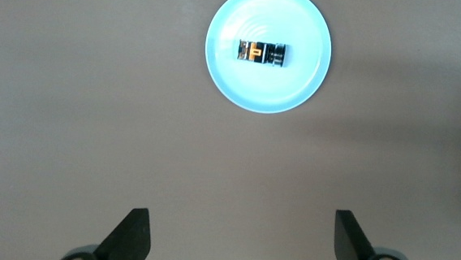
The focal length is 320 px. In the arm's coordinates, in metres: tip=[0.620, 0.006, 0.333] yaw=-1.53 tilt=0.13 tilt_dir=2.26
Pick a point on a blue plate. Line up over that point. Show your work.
Blue plate: at (271, 15)
Going straight down, the gripper lands at: (277, 113)
Gap right in the image ≈ -0.008 m
Gap up in the image ≈ 0.145 m
Image right, in the arm's axes = (cos(yaw), sin(yaw)) = (cos(-1.53), sin(-1.53)) = (0.041, -0.999)
Image up, in the arm's axes = (-sin(yaw), cos(yaw)) = (0.999, 0.041)
Move = gap right × image right + gap up × image up = -0.008 × (0.041, -0.999) + 0.145 × (0.999, 0.041) = (0.145, 0.014) m
Target = tip + move = (0.620, 0.006) + (0.145, 0.014) = (0.765, 0.020) m
Length of the move = √(0.145² + 0.014²) = 0.146 m
Lined up before moving (within 0.02 m)? 0.146 ≥ 0.02, so no
